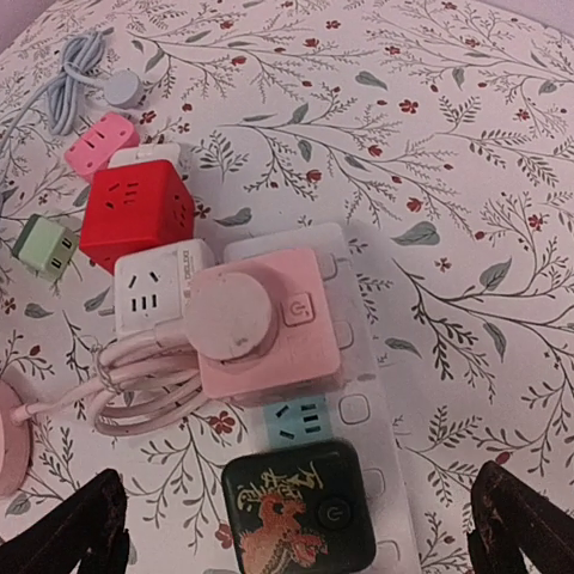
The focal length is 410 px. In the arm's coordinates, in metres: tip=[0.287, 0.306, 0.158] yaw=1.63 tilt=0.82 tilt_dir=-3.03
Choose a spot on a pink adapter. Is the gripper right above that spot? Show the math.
Pink adapter: at (258, 322)
Spot straight below the gripper: (306, 476)
Gap right in the picture ≈ -0.017 m
Gap up in the picture ≈ 0.059 m
Picture right, in the arm's axes = (cos(yaw), sin(yaw)) = (cos(1.63), sin(1.63)) = (-0.059, 0.998)
Picture up, in the arm's axes = (-sin(yaw), cos(yaw)) = (-0.998, -0.059)
Move = gap right × picture right + gap up × picture up = -0.017 × (-0.059, 0.998) + 0.059 × (-0.998, -0.059) = (-0.058, -0.020) m
Target = tip + move = (0.287, 0.306) + (-0.058, -0.020) = (0.229, 0.286) m
Length of the move = √((-0.058)² + (-0.020)²) = 0.061 m
Lined up (within 0.02 m)? 0.061 ≥ 0.02, so no
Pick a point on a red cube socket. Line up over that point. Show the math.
Red cube socket: at (141, 203)
Spot straight below the gripper: (306, 476)
Gap right in the picture ≈ -0.097 m
Gap up in the picture ≈ 0.150 m
Picture right, in the arm's axes = (cos(yaw), sin(yaw)) = (cos(1.63), sin(1.63)) = (-0.059, 0.998)
Picture up, in the arm's axes = (-sin(yaw), cos(yaw)) = (-0.998, -0.059)
Move = gap right × picture right + gap up × picture up = -0.097 × (-0.059, 0.998) + 0.150 × (-0.998, -0.059) = (-0.144, -0.106) m
Target = tip + move = (0.287, 0.306) + (-0.144, -0.106) = (0.143, 0.200) m
Length of the move = √((-0.144)² + (-0.106)²) = 0.179 m
Lined up before the move (within 0.02 m)? 0.179 ≥ 0.02, so no
